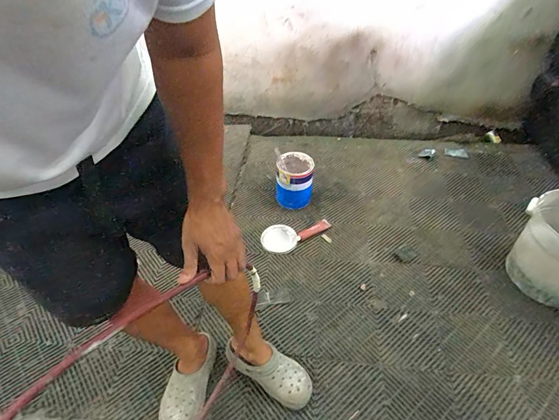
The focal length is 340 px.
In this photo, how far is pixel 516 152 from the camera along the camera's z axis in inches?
66.77

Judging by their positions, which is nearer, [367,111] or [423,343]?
[423,343]

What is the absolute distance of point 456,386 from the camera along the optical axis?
3.471 feet

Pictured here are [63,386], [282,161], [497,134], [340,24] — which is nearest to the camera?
[63,386]

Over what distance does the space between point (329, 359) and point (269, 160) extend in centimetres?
114.5

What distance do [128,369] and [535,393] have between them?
49.89 inches

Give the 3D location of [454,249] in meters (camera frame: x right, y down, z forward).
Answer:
(0.834, 0.189, 1.633)

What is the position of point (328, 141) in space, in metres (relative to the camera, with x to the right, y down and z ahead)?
(0.297, -0.418, 2.084)

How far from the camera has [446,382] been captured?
1070 millimetres

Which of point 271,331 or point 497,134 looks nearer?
point 271,331

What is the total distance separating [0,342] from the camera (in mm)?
1160

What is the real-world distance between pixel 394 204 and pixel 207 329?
111.0cm

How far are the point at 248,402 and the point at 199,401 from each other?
143mm

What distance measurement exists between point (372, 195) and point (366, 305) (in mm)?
759

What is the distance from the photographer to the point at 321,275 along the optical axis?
1344 mm

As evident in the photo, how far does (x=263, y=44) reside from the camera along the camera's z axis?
72.65 inches

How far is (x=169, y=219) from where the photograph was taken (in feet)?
1.972

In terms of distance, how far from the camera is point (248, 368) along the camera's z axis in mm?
1012

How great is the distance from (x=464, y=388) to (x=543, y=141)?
1223 millimetres

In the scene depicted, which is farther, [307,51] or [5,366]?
[307,51]

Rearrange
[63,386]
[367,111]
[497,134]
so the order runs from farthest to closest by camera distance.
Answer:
[367,111]
[497,134]
[63,386]

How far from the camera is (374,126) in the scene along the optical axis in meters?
2.268

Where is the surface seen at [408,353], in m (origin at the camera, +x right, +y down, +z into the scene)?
(0.429, 0.477, 1.140)
